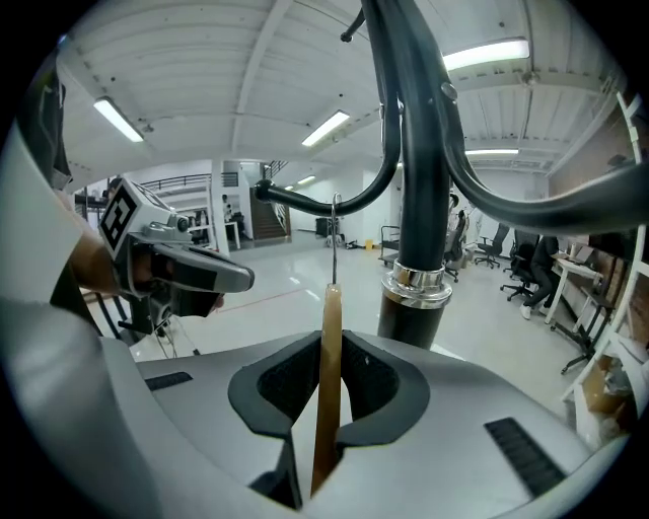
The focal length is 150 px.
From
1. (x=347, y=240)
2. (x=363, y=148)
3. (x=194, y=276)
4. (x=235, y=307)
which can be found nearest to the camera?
(x=194, y=276)

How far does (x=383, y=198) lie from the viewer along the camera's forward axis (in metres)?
4.50

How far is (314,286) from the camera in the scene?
2.38 meters

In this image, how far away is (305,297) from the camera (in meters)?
2.07

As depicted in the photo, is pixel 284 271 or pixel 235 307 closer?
pixel 235 307

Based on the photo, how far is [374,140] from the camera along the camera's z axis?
9.794 feet

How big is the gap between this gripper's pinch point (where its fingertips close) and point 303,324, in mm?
1612

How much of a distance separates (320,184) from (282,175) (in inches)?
62.88

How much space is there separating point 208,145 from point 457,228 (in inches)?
210.98

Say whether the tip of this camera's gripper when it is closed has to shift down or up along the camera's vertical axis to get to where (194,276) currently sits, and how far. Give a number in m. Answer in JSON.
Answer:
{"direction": "up", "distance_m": 0.038}

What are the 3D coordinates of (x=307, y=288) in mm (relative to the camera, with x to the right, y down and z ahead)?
(-369, 470, 2321)

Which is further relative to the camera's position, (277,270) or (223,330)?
(277,270)

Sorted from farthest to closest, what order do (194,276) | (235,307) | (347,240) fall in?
(347,240) → (235,307) → (194,276)

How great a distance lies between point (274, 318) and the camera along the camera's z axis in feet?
5.33

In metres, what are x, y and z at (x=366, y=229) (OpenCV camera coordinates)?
(1.051, -0.859, 4.491)

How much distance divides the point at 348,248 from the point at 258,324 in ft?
11.85

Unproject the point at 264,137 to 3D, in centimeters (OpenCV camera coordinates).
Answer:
(-149.4, -267.6, 269.7)

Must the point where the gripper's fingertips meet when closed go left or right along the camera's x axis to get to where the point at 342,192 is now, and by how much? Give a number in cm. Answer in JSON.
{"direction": "right", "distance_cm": 33.9}

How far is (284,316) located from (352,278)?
1.32 meters

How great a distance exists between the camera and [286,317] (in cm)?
165.0

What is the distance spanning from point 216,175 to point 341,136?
2.94 metres

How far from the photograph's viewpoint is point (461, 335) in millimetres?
1107

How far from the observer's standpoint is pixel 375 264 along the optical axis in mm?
3234

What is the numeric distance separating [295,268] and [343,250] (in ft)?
5.82

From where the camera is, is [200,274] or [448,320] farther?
[448,320]

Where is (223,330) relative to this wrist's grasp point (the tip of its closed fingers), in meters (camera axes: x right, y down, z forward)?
(-1.159, 0.735, 1.248)

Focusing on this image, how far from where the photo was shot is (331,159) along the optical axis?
4.24m
